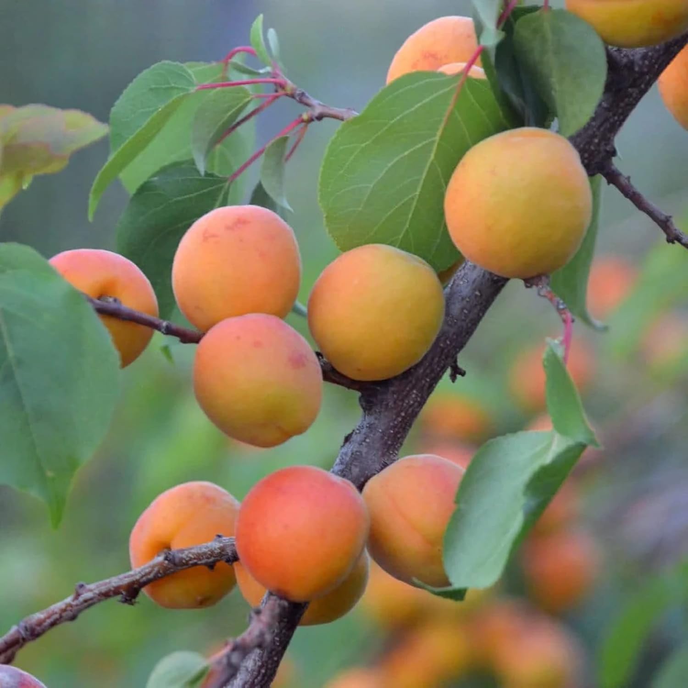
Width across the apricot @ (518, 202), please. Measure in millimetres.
About 42 millimeters.
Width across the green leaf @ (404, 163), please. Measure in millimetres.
About 53 millimeters.
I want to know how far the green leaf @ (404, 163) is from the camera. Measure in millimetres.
About 436 millimeters.
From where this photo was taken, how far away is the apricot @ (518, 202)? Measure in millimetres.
About 387 millimeters.
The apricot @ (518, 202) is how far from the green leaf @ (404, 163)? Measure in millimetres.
About 59 millimeters.
